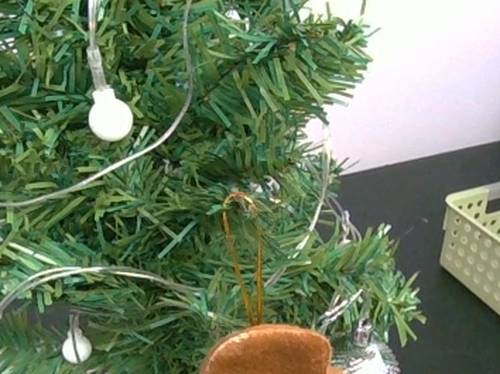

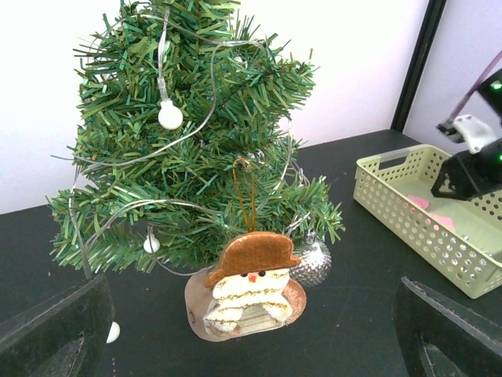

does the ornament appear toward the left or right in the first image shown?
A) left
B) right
A
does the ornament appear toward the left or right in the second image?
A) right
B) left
B
